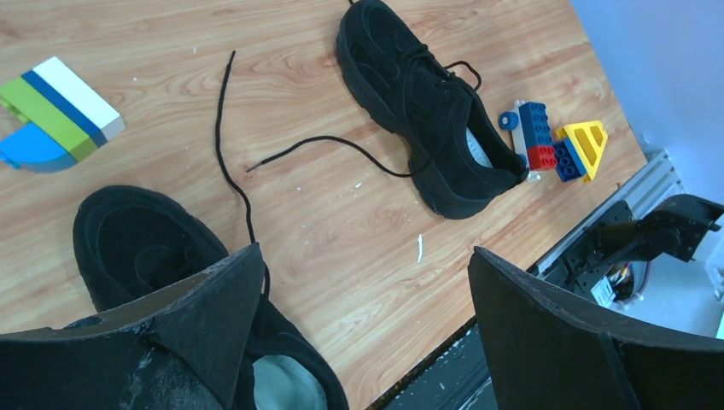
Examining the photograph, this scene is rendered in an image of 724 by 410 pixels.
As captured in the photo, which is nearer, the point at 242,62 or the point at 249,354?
the point at 249,354

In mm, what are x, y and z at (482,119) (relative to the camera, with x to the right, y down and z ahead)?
(124, -97, 401)

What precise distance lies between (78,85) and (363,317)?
334 mm

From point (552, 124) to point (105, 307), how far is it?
0.63 meters

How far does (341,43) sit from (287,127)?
0.12 m

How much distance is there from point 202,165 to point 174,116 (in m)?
0.05

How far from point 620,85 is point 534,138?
0.41 m

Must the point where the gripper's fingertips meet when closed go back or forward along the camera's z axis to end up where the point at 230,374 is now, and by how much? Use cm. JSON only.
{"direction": "back", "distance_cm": 3.5}

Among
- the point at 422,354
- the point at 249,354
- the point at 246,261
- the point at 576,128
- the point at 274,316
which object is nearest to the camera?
the point at 246,261

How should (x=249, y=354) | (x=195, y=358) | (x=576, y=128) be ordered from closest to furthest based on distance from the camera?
(x=195, y=358) < (x=249, y=354) < (x=576, y=128)

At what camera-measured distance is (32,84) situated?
284mm

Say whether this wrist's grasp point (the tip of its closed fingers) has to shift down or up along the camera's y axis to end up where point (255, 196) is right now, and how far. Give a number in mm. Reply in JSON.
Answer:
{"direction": "up", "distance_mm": 29}

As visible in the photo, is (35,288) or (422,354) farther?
(422,354)

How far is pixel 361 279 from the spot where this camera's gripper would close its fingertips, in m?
0.27

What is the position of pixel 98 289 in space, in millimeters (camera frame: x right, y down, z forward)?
(-198, 59, 267)

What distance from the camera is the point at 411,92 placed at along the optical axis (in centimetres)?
39.5

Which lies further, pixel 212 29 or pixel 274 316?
pixel 212 29

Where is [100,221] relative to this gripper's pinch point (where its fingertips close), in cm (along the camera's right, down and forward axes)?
(-19.3, -0.8, 11.5)

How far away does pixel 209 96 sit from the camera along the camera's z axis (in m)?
0.37

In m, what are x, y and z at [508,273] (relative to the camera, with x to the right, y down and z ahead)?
(0.042, 0.020, 0.111)

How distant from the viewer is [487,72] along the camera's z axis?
0.56 m

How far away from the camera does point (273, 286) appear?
0.37 metres

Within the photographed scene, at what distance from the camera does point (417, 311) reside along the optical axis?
1.416 ft

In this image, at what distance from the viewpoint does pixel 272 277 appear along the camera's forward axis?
14.47 inches

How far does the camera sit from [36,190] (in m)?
0.30

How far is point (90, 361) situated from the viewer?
2.17 inches

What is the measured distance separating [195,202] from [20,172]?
0.13 metres
